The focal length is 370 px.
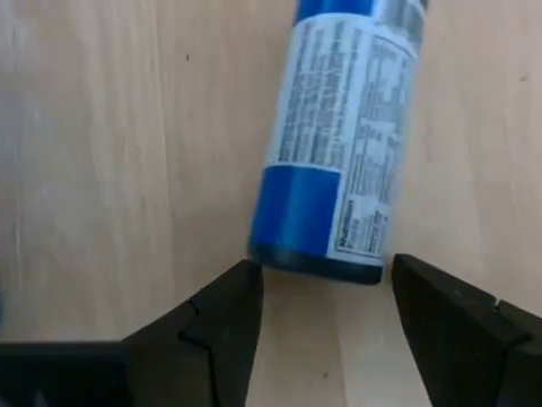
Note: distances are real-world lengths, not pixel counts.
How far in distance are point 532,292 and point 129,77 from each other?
0.486ft

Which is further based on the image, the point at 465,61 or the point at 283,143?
the point at 465,61

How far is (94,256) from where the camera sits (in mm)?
121

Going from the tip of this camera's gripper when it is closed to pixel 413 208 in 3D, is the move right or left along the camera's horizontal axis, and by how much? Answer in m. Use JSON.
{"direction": "right", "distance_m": 0.028}

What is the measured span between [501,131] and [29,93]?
0.514 ft

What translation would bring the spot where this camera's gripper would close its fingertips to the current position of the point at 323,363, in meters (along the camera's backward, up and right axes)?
(-0.004, -0.030, -0.001)

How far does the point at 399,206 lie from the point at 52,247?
0.368 feet

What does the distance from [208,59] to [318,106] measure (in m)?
0.051

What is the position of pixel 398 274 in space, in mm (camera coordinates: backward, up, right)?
(-101, -20, 36)

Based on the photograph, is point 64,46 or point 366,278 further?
point 64,46

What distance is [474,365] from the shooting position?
65 mm

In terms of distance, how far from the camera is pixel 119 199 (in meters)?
0.122

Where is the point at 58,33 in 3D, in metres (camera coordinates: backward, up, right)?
(-0.128, 0.058, -0.072)

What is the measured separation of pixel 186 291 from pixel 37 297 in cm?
4.8

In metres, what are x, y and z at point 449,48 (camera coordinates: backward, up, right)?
(-0.117, 0.051, 0.059)

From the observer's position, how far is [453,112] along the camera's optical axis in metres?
0.116

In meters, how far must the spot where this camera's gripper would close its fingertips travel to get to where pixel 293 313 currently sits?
0.019

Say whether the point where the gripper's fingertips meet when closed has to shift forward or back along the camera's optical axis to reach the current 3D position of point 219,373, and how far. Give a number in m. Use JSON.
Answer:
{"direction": "back", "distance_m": 0.046}

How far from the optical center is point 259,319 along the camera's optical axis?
0.308 ft

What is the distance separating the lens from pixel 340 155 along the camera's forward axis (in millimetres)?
91

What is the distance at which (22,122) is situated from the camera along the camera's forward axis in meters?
0.126

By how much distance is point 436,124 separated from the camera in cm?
11.6

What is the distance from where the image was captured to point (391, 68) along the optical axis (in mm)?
93

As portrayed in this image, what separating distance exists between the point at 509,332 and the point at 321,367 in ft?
0.216
